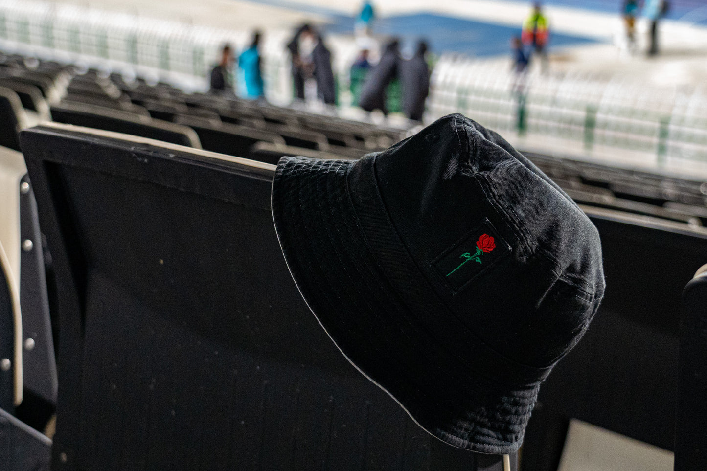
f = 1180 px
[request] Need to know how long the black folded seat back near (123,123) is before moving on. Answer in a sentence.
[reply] In real life, the black folded seat back near (123,123) is about 0.4 m long.
